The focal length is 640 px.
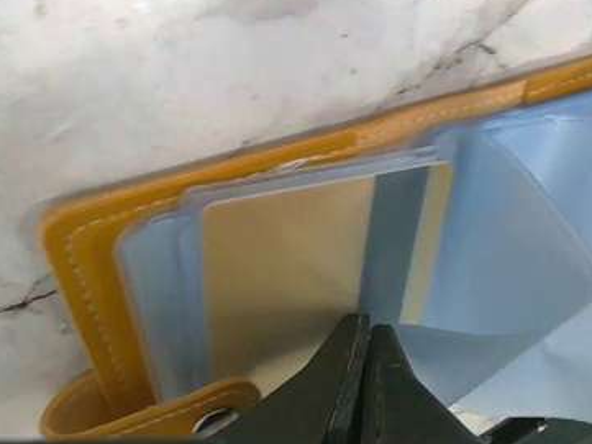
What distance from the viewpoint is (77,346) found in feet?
0.432

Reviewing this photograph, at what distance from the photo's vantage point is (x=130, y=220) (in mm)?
116

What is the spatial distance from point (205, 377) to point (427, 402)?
6.2cm

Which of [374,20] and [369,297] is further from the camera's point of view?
[369,297]

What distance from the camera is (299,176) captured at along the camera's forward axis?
0.408 ft

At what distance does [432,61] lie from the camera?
12.9 cm

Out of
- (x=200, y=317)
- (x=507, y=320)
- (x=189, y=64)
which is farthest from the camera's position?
(x=507, y=320)

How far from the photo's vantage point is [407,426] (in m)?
0.081

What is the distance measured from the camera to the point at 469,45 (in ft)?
0.429

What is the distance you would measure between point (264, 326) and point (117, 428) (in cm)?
3.4

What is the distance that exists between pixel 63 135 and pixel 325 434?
0.207ft

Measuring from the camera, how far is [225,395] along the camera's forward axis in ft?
0.421

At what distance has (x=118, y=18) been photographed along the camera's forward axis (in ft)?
0.334

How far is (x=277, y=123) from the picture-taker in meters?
0.123

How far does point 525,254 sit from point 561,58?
4.7 centimetres

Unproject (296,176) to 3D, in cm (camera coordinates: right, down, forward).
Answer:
(0.0, -0.9, 12.4)

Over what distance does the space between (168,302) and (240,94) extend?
42 mm

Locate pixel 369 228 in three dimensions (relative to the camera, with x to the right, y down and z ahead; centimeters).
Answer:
(1.6, 0.1, 13.6)

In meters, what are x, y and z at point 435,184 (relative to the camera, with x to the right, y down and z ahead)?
(0.030, -0.008, 0.138)

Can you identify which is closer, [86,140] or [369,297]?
[86,140]

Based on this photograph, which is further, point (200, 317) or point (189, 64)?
point (200, 317)

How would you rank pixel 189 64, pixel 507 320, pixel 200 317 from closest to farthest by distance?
pixel 189 64 < pixel 200 317 < pixel 507 320

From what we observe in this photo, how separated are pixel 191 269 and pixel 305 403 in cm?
4.2
